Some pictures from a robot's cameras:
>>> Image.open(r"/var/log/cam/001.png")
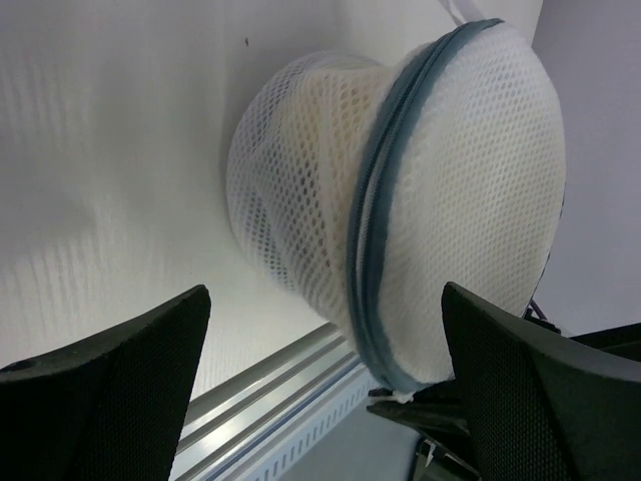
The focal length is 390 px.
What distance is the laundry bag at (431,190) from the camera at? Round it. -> about 0.15 meters
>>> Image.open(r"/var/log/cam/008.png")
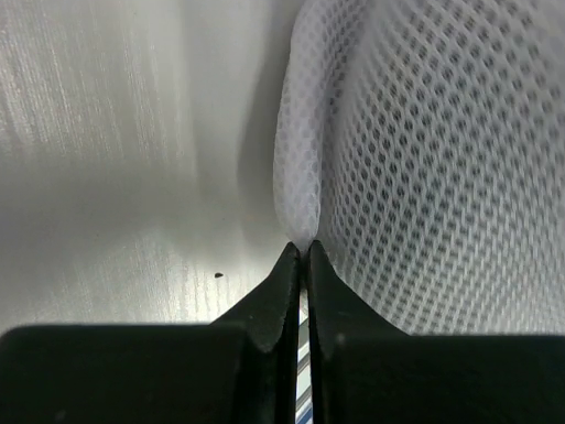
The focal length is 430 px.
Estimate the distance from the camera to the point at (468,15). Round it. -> about 0.11 meters
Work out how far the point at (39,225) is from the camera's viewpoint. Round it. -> about 0.11 meters
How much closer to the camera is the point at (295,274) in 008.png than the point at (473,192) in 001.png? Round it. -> 0.05 meters
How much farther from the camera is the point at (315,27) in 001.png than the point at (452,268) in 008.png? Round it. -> 0.10 meters
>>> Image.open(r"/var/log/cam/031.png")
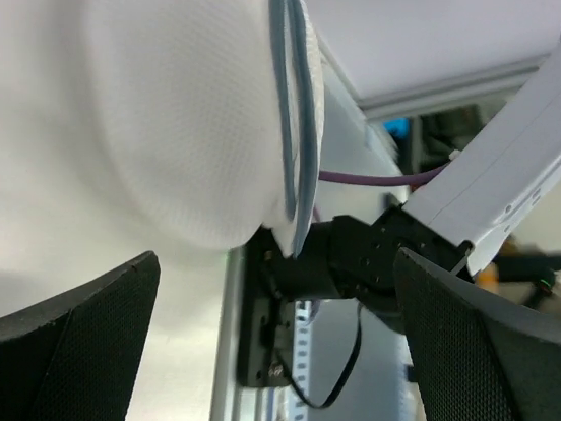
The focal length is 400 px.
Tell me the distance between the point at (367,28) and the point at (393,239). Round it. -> about 0.33 meters
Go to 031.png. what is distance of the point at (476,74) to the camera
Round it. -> about 0.55 meters
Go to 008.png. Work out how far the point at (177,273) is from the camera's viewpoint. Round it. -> about 0.15 meters
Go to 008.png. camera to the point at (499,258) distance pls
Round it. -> about 0.12 meters
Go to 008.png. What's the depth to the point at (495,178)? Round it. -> about 0.11 meters
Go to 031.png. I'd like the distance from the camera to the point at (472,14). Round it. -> about 0.45 meters
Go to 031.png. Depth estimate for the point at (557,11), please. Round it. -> about 0.44 meters
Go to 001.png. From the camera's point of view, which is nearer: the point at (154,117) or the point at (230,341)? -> the point at (154,117)
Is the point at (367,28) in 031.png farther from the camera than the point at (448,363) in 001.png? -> yep
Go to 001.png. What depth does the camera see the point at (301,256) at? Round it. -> about 0.17 meters
